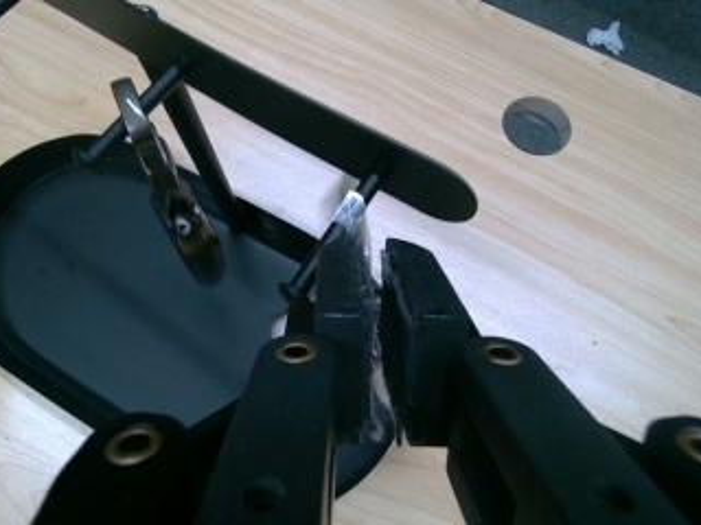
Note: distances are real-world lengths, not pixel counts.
direct distance point column 285, row 372–point column 36, row 241 = 31.1 cm
direct distance point column 12, row 243–point column 147, row 318 = 10.9 cm
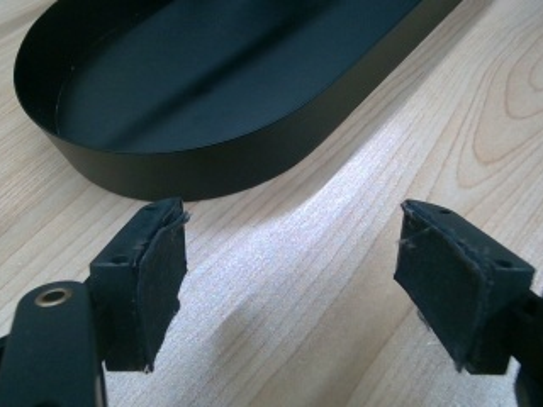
direct distance point column 414, row 340–point column 484, row 177 = 7.0 cm
direct distance point column 516, row 165–point column 56, row 92 = 21.1 cm
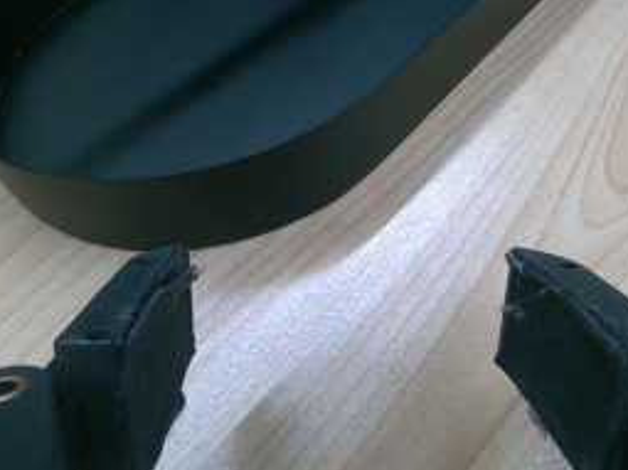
direct distance point column 479, row 185–point column 188, row 18 = 12.5 cm
direct distance point column 301, row 215–point column 230, row 126 = 4.2 cm
